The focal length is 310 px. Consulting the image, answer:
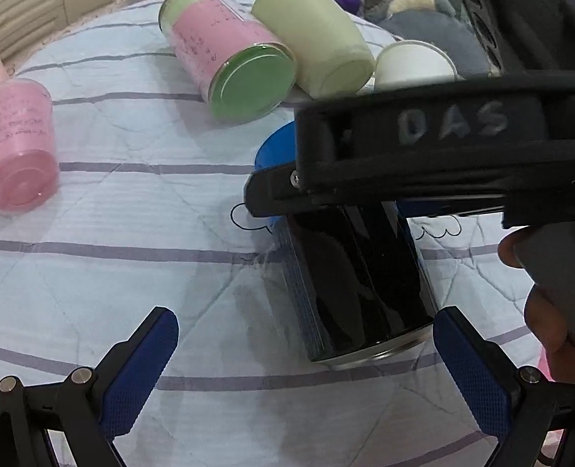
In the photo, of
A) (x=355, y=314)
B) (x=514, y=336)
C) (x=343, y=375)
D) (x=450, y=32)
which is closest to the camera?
(x=355, y=314)

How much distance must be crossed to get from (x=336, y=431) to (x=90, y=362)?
12.9cm

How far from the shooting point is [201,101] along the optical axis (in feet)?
0.69

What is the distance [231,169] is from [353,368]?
13.7 centimetres

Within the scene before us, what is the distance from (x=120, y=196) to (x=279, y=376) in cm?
13.7

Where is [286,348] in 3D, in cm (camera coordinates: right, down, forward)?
(-0.1, 5.8, 14.7)

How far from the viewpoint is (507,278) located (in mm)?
187

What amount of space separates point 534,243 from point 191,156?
0.617 feet

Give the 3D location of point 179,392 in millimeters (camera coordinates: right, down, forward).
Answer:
(-52, 77, 128)

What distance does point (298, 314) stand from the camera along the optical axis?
0.15 m

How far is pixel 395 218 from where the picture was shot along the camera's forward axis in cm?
12.4

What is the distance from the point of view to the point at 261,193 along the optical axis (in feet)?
0.38

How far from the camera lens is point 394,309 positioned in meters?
0.11

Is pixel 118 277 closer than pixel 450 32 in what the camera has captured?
Yes

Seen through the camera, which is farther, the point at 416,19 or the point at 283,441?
the point at 416,19

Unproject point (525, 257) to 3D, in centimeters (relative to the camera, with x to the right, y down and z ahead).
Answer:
(7.6, 0.9, 7.7)

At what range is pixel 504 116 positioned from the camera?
4.3 cm

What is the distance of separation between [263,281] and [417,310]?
0.270 ft

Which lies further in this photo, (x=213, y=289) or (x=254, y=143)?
(x=254, y=143)

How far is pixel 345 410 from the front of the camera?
136 mm

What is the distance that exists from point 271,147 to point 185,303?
8.9 centimetres

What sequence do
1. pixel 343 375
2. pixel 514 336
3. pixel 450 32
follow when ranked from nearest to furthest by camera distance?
pixel 343 375
pixel 514 336
pixel 450 32

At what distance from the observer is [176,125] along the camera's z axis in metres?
0.20
